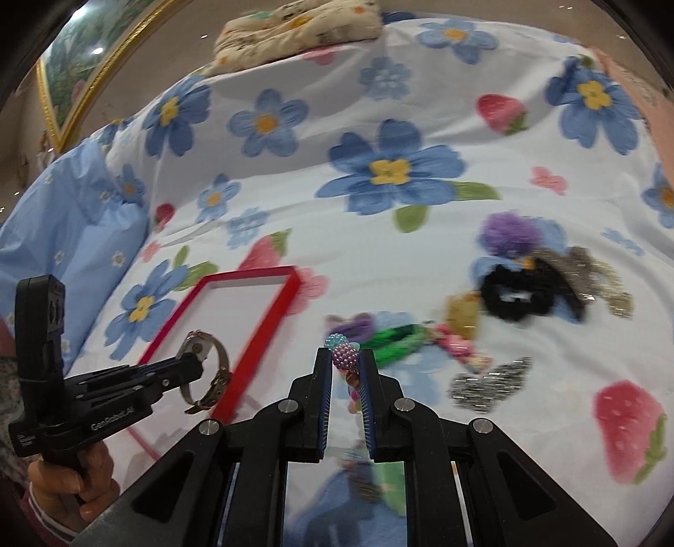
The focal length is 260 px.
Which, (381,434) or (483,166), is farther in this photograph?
(483,166)

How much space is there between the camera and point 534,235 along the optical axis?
0.239 m

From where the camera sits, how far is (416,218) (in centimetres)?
34.8

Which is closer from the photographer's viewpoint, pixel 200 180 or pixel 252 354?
pixel 252 354

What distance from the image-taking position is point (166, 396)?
258 mm

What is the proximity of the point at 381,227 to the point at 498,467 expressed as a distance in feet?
1.113

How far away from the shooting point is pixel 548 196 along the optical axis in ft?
1.010

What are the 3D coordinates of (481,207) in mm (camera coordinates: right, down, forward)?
(205, -121, 331)

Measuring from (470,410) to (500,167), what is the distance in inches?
16.72

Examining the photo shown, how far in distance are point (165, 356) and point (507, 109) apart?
2.476 feet

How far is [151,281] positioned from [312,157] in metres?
0.480

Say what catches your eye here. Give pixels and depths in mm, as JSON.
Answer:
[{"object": "white bedsheet", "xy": [421, 261], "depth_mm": 295}]

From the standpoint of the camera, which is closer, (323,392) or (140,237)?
(323,392)

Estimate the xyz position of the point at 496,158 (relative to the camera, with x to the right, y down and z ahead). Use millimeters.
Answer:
(291, -248, 384)

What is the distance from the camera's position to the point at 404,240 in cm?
32.7

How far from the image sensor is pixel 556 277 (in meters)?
0.196

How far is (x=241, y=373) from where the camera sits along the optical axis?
233mm

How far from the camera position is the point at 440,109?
40.4 cm
